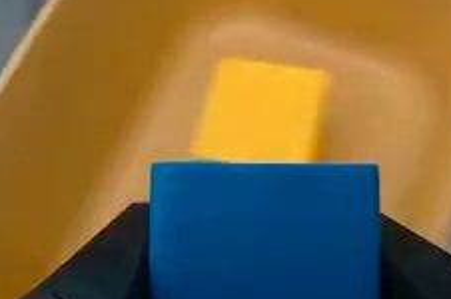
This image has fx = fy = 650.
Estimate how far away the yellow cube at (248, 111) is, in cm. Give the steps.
Physical size ≈ 2.9 cm
Edge pixels: (206, 106), (319, 122)
Size in pixels = sqrt((319 - 206)^2 + (122 - 106)^2) = 114 px
Depth = focal length * physical size / size in pixels = 650 * 2.9 / 114 = 16.5 cm
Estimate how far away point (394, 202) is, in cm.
17.5
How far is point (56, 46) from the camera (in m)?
0.158
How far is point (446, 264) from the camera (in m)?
0.080
